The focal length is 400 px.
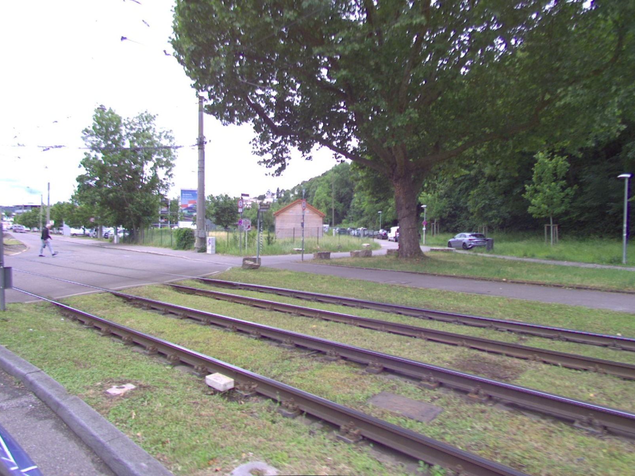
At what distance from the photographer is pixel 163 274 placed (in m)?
12.5

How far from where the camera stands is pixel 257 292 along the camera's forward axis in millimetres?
9964

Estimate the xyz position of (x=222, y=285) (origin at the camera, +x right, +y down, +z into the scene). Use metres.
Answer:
(-2.63, 1.29, 10.93)

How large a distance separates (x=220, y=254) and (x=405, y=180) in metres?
11.8

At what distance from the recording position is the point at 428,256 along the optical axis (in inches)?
711

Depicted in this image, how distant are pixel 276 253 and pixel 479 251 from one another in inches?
492

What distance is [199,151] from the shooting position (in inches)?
1108

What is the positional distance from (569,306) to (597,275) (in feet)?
17.0

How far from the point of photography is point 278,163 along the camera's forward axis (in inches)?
842

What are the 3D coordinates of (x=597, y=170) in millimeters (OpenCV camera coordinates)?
(24585, -5796, 35241)

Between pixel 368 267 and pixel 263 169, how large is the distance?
785 cm

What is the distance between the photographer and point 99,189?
39.2 meters

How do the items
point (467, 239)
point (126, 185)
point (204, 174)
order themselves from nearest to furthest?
point (204, 174), point (467, 239), point (126, 185)

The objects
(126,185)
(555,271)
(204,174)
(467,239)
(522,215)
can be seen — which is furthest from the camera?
(126,185)

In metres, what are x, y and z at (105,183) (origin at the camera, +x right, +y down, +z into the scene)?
(-21.28, -5.31, 39.29)

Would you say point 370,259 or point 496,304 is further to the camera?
point 370,259

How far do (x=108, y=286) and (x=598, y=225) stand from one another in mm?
34646

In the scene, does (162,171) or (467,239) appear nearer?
(467,239)

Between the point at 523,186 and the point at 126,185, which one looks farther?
the point at 126,185

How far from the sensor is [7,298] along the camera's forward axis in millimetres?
7242

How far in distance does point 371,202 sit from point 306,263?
50.9 metres

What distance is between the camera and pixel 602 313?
740 centimetres

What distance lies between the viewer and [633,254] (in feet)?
65.1
